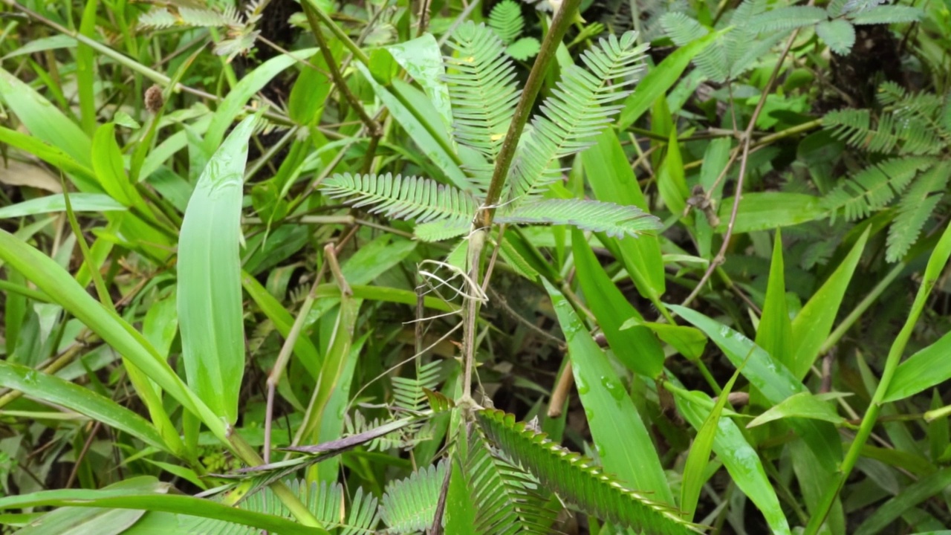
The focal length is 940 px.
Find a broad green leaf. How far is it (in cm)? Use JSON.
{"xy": [215, 280], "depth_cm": 32.4}
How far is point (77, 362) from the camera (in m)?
0.47
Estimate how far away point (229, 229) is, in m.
0.33
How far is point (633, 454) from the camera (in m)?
0.33
